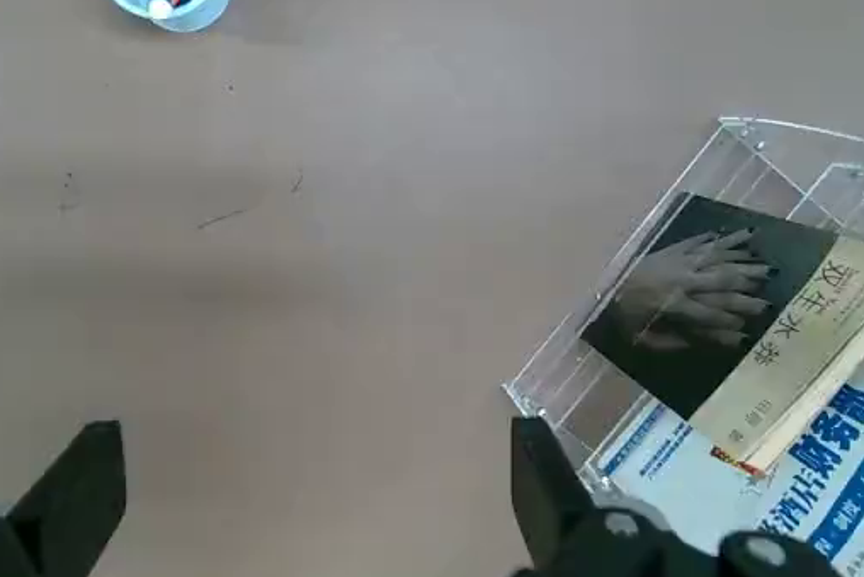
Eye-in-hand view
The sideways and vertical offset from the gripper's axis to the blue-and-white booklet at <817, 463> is 288 mm to the right and 139 mm down.
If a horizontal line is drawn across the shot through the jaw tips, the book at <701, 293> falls above it.
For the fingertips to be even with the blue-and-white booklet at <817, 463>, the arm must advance 231 mm.
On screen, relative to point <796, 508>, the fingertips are higher.
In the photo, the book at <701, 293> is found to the right of the gripper.
